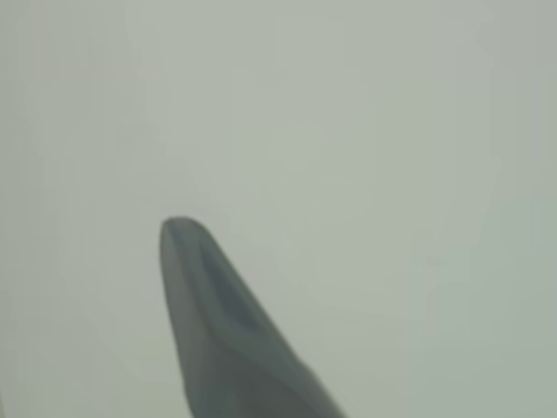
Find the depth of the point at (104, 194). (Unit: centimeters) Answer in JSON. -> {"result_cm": 65.7}
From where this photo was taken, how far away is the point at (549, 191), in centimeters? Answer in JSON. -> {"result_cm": 75.0}
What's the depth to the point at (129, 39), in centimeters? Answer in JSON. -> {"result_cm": 59.0}
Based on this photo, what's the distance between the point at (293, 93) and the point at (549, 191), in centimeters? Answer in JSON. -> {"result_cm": 26.7}
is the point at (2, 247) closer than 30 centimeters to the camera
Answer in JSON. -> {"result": false}
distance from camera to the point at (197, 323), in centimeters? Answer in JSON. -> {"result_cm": 8.8}
